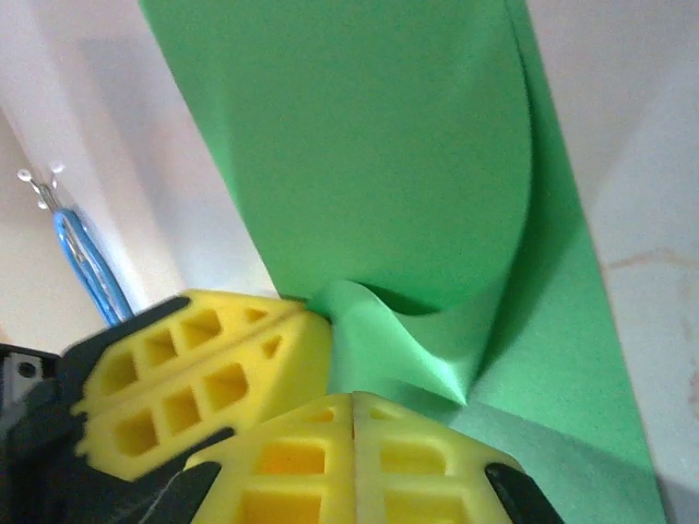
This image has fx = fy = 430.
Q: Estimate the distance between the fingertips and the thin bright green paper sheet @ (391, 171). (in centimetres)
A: I estimate 5.3 centimetres.
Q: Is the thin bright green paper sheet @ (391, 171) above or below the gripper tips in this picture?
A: The thin bright green paper sheet @ (391, 171) appears above the gripper tips in the picture.
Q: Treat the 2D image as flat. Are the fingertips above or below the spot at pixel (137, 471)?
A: The fingertips appear above the spot at pixel (137, 471) in the 2D image.
